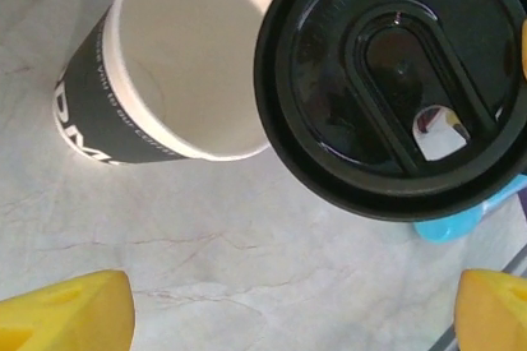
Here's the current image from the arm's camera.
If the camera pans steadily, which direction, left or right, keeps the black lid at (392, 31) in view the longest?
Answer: right
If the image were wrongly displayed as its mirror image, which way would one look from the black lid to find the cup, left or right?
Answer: right
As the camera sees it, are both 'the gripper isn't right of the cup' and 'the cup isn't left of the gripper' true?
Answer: no
